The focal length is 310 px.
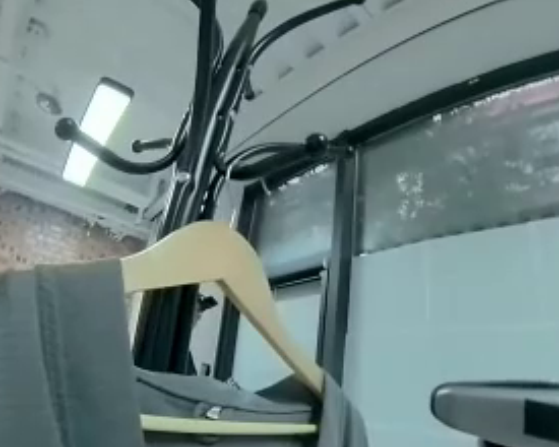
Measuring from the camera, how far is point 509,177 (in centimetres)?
110.7

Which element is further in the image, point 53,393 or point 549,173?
point 549,173

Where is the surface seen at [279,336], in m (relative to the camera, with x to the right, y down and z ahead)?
(-0.001, 0.089, 0.233)

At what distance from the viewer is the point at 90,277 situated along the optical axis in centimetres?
14.8

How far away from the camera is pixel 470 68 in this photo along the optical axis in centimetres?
136.3

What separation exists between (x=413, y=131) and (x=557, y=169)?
79.8 cm

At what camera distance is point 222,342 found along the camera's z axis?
6.239 ft

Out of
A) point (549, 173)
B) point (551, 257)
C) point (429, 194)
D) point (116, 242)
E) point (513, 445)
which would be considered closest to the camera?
point (513, 445)

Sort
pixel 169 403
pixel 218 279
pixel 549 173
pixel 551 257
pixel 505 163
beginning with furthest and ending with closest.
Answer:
pixel 505 163 > pixel 549 173 > pixel 551 257 > pixel 218 279 > pixel 169 403

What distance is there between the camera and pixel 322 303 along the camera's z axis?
140.6 centimetres

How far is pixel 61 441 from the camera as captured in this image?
10.3 cm

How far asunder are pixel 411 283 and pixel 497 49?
1.21 m

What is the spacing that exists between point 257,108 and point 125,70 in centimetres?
90.7

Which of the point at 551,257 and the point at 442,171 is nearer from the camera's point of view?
the point at 551,257

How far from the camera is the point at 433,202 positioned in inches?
52.28

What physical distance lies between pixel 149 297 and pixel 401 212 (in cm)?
138.9

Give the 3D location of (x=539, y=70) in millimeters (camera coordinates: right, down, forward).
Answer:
(1171, -823, 1170)

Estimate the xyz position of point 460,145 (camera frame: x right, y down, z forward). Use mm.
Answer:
(844, -418, 1365)

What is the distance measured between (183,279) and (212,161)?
0.15 m

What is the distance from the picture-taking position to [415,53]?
140.8 centimetres

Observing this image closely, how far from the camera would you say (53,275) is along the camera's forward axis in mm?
135

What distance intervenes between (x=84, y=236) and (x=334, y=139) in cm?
244.1

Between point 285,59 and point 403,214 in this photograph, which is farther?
point 285,59
